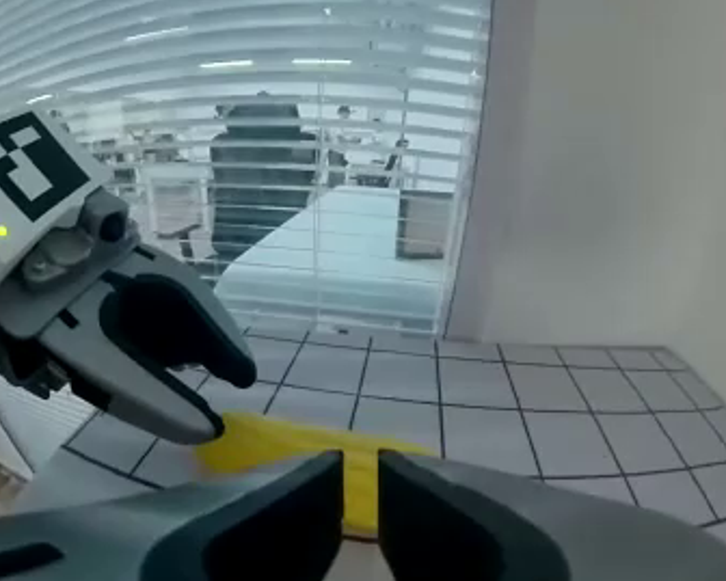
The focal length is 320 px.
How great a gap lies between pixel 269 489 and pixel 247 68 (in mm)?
363

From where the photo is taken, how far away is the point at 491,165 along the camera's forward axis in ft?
0.903

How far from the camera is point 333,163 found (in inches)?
13.05

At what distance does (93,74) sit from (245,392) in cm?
41.5

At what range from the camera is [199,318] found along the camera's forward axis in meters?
0.190

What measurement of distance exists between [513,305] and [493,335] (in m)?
0.039

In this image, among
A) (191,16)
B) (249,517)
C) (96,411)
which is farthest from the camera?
(191,16)

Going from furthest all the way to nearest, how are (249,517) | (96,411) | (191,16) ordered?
(191,16) → (96,411) → (249,517)

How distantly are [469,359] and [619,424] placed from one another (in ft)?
0.487

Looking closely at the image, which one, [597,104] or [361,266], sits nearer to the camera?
[597,104]

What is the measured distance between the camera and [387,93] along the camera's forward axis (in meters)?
0.297

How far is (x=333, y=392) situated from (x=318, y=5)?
0.369 meters

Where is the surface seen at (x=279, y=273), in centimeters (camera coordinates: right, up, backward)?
(-10.0, 2.1, -38.3)

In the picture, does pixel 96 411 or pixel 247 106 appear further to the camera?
pixel 247 106

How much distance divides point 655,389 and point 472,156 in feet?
0.981

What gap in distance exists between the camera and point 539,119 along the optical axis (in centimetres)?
25.4

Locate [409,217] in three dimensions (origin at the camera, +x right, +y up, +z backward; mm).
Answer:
(51, 81, -350)

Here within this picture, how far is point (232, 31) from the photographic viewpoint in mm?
270

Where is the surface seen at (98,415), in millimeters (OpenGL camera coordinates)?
(-216, -102, -213)

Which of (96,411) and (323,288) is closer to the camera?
(96,411)

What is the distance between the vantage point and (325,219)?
35.8cm

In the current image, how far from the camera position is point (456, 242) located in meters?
0.323

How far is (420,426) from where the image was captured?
0.234m
